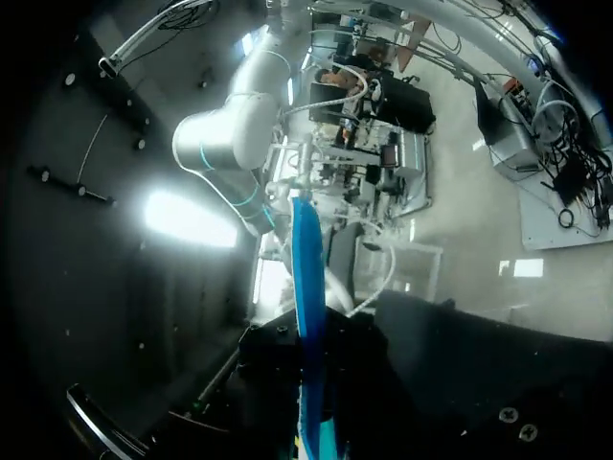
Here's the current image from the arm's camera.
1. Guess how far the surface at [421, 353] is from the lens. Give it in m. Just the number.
0.333
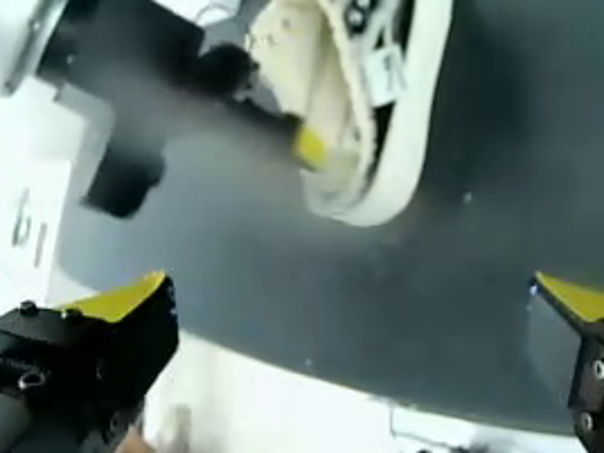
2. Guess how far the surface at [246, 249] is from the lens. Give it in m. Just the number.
0.430
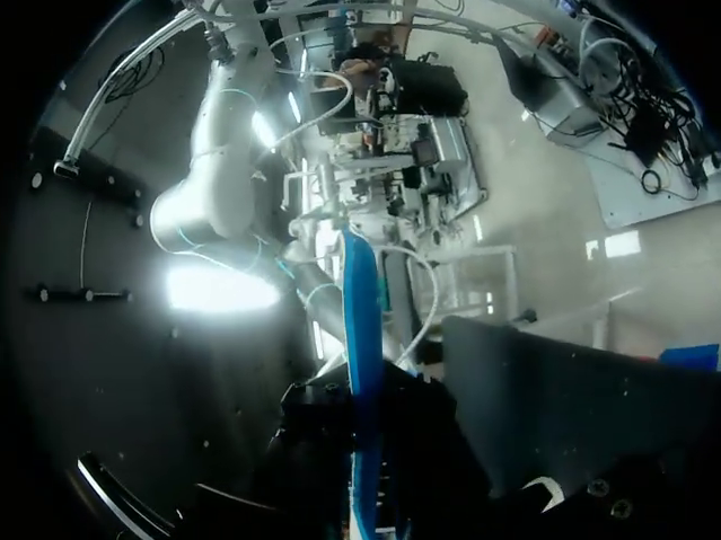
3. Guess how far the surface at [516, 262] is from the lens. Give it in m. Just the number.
1.247
